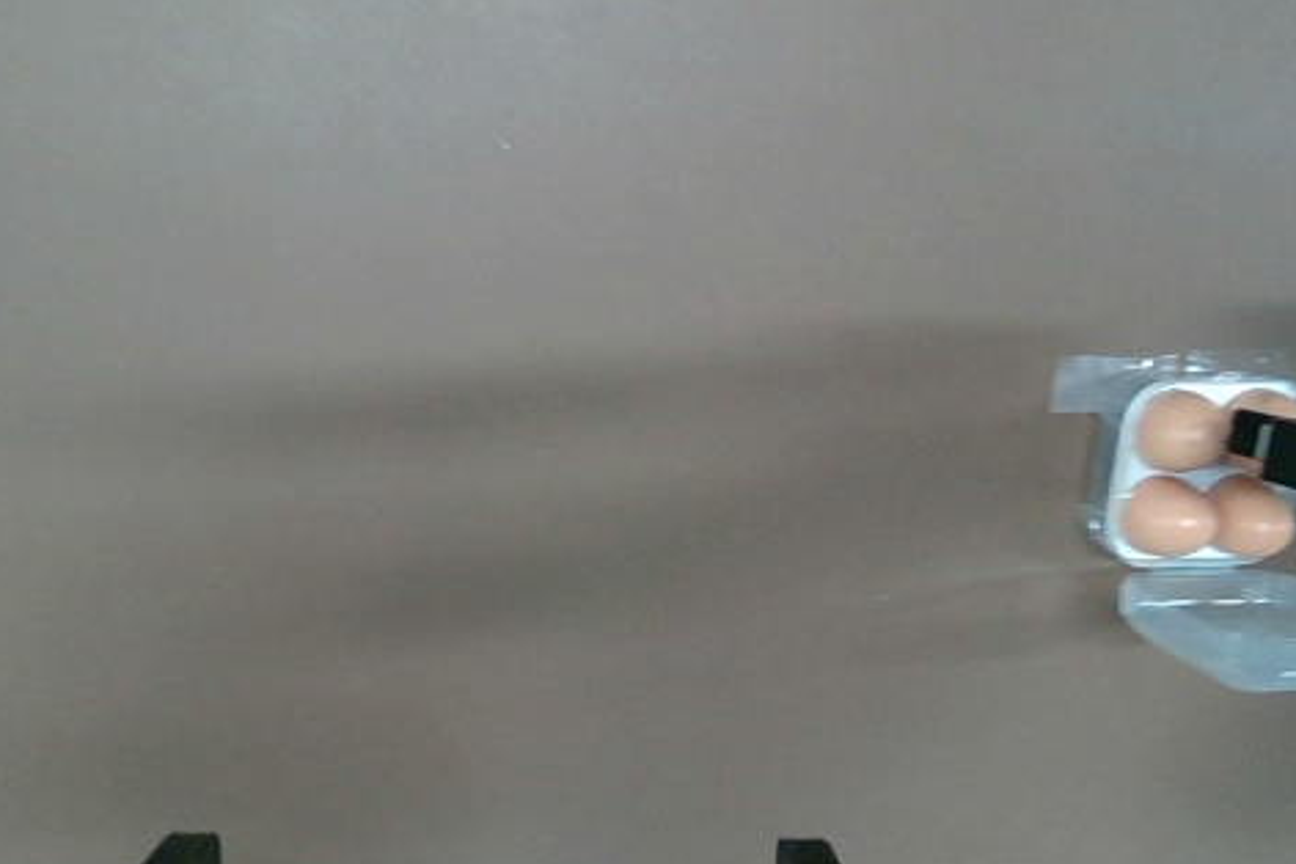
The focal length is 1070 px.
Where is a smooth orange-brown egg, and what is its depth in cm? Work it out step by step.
Location: (1179, 436)
Edges: (1135, 429), (1228, 429)
Apparent span = 1228 - 1135 = 93 px
Physical span: about 4.4 cm
Depth = focal length * physical span / apparent span = 1070 * 4.4 / 93 = 50.6 cm
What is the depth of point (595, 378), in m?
0.530
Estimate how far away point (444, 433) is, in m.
0.529
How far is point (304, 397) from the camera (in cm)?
51.6
